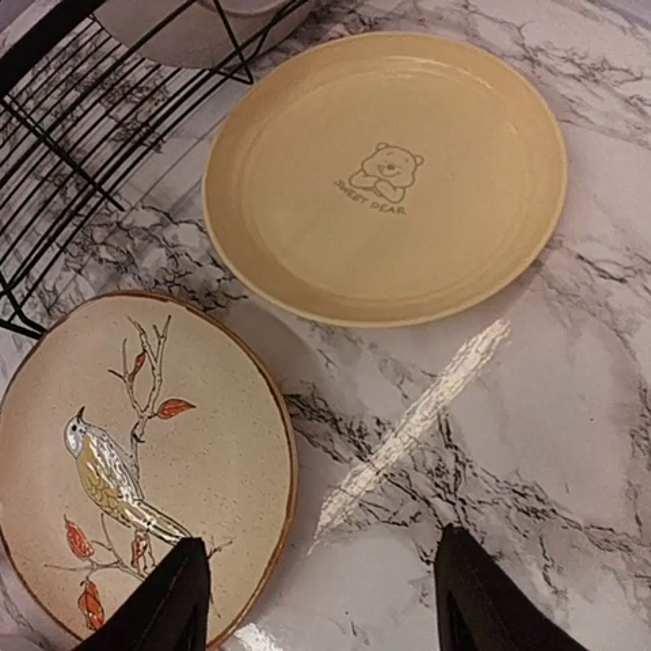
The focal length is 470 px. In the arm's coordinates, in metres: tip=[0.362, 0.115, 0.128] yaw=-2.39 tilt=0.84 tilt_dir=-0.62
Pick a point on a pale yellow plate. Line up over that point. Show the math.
Pale yellow plate: pixel (387, 175)
Going straight down, the gripper lands at: (375, 519)
Offset right in the picture ≈ 0.017 m
Offset up in the picture ≈ 0.180 m
Picture right, in the arm's axes = (cos(yaw), sin(yaw)) = (cos(-2.39), sin(-2.39)) = (-0.731, -0.683)
Picture up, in the arm's axes = (-sin(yaw), cos(yaw)) = (0.683, -0.731)
Move = offset right × picture right + offset up × picture up = 0.017 × (-0.731, -0.683) + 0.180 × (0.683, -0.731) = (0.111, -0.143) m
Target = tip + move = (0.362, 0.115) + (0.111, -0.143) = (0.473, -0.028) m
Length of the move = √(0.111² + (-0.143)²) = 0.181 m
Lined up to begin with (within 0.02 m)? 0.181 ≥ 0.02, so no
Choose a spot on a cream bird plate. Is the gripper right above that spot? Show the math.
Cream bird plate: pixel (143, 437)
Going straight down, the gripper lands at: (375, 519)
Offset right in the picture ≈ -0.119 m
Offset up in the picture ≈ 0.040 m
Picture right, in the arm's axes = (cos(yaw), sin(yaw)) = (cos(-2.39), sin(-2.39)) = (-0.731, -0.683)
Picture up, in the arm's axes = (-sin(yaw), cos(yaw)) = (0.683, -0.731)
Move = offset right × picture right + offset up × picture up = -0.119 × (-0.731, -0.683) + 0.040 × (0.683, -0.731) = (0.114, 0.052) m
Target = tip + move = (0.362, 0.115) + (0.114, 0.052) = (0.476, 0.167) m
Length of the move = √(0.114² + 0.052²) = 0.125 m
Lined up (within 0.02 m)? 0.125 ≥ 0.02, so no
